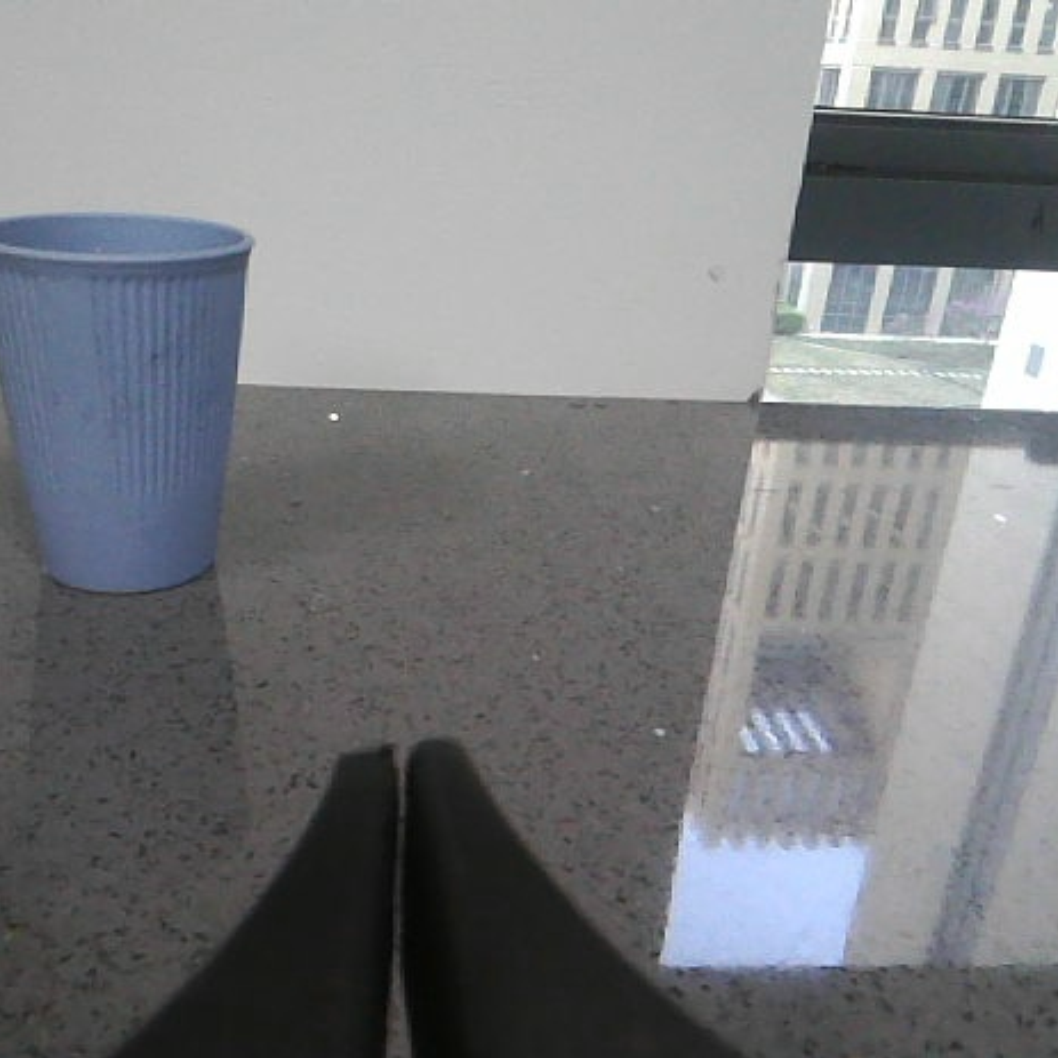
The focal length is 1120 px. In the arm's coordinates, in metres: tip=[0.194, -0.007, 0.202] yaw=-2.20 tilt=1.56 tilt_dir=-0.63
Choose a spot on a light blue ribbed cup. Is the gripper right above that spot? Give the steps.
Light blue ribbed cup: at (115, 401)
Where the gripper would land: below the picture
Gap right in the picture ≈ -0.080 m
Gap up in the picture ≈ 0.210 m
Picture right, in the arm's axes = (cos(yaw), sin(yaw)) = (cos(-2.20), sin(-2.20)) = (-0.589, -0.808)
Picture up, in the arm's axes = (-sin(yaw), cos(yaw)) = (0.808, -0.589)
Move = gap right · picture right + gap up · picture up = -0.080 · (-0.589, -0.808) + 0.210 · (0.808, -0.589) = (0.217, -0.059) m
Goal = tip + move = (0.194, -0.007) + (0.217, -0.059) = (0.411, -0.066) m
Length of the move = √(0.217² + (-0.059)²) = 0.225 m
Lined up (within 0.02 m)? 0.225 ≥ 0.02, so no
